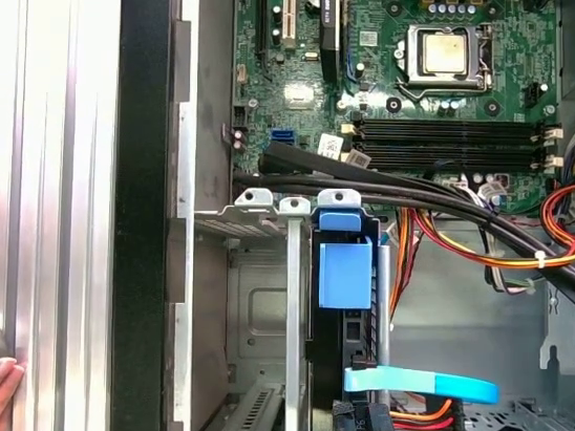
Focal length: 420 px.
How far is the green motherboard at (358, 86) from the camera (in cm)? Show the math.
True size ≈ 24.4 cm
Edge pixels: (235, 86), (556, 86)
Size in the image = 556 - 235 = 321 px
Depth = focal length × true size / size in the image = 420 × 24.4 / 321 = 31.9 cm
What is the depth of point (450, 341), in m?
0.32
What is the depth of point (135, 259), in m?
0.15
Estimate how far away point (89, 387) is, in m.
0.32
